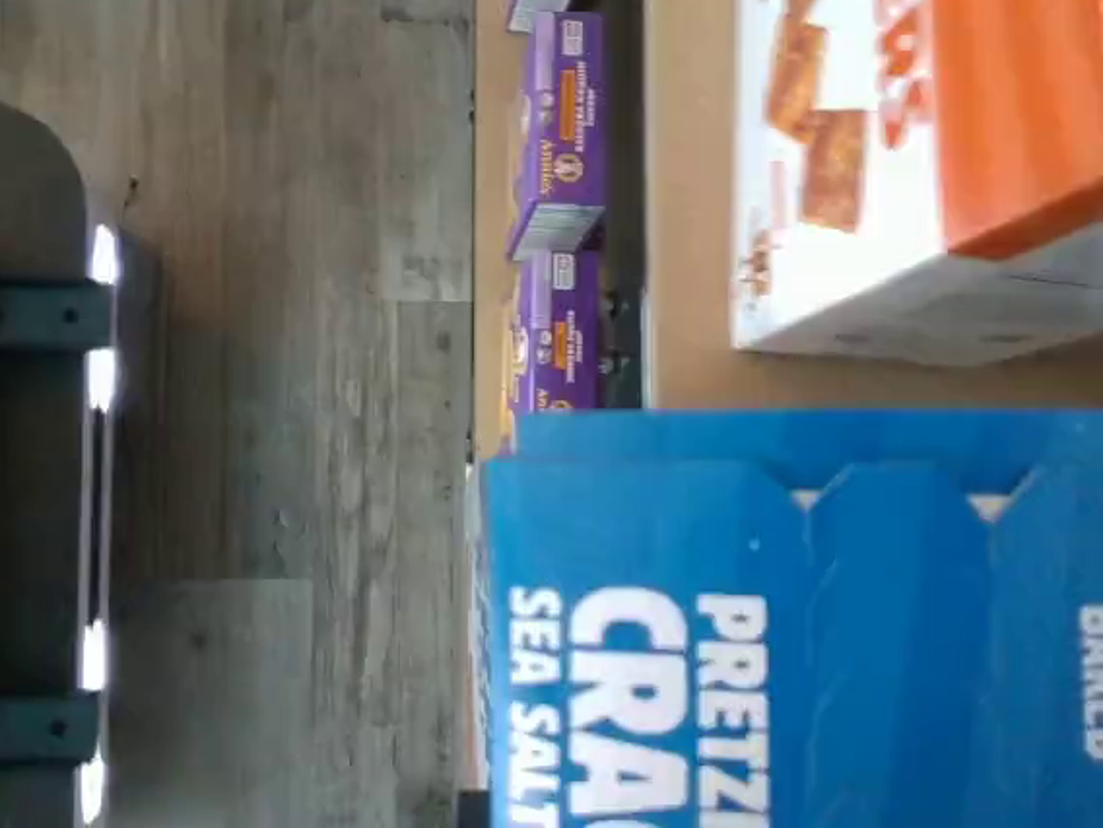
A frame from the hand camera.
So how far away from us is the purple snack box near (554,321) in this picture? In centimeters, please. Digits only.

79.6

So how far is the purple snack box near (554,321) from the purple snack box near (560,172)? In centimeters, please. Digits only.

10.4

